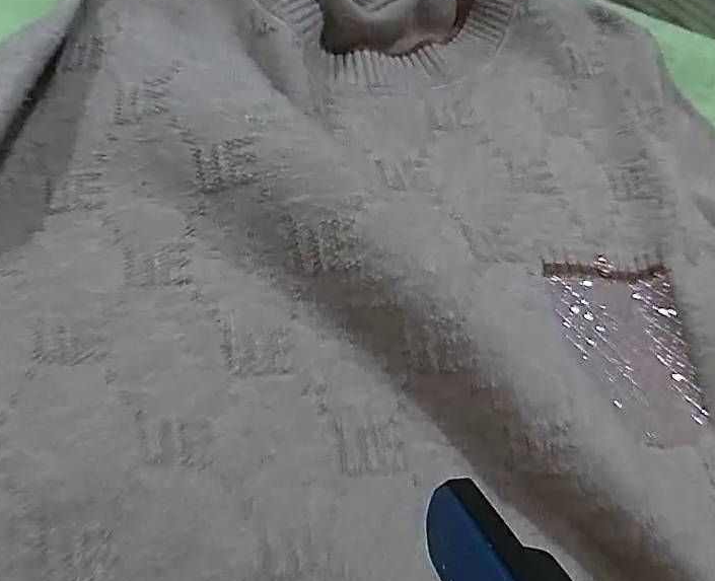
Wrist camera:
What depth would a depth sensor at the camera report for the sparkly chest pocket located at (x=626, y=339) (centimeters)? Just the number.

23.8

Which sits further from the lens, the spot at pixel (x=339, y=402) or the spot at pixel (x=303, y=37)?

spot at pixel (x=303, y=37)

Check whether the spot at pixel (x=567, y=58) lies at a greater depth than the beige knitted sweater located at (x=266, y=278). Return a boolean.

true

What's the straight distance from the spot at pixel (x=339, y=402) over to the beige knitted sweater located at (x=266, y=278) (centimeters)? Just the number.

5.1

